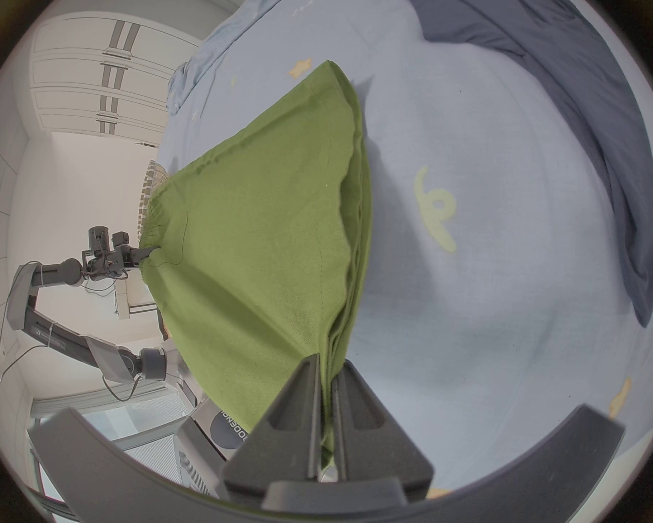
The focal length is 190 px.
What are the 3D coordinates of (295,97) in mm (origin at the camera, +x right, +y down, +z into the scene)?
(-27, -148, 133)

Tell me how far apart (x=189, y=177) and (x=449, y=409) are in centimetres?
42.1

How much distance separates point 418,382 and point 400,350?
2.6cm

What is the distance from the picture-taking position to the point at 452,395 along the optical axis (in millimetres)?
86

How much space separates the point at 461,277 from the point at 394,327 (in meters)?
0.05

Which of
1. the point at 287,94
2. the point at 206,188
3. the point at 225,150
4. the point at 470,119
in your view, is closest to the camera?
the point at 470,119

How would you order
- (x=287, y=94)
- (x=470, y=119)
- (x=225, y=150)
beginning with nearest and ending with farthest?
(x=470, y=119) → (x=287, y=94) → (x=225, y=150)

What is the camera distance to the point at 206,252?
0.714ft

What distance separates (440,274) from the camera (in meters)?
0.10

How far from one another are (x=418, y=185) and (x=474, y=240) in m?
0.05

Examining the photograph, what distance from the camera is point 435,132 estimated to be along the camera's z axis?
0.305 ft

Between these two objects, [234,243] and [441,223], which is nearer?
[441,223]

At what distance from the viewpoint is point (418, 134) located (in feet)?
0.32

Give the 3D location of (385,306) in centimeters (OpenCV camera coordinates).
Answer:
(3.8, 2.8, 11.3)

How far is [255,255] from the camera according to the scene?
0.535 feet

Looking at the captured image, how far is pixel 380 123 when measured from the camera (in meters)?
0.11

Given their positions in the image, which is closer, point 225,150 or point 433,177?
point 433,177

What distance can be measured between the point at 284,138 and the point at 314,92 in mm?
49

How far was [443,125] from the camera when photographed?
90 mm

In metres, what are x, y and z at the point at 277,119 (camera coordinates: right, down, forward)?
(-0.046, -0.135, 0.147)

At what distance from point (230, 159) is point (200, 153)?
0.20 meters

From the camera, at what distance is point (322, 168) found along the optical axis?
12.6 cm

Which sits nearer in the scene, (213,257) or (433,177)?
(433,177)
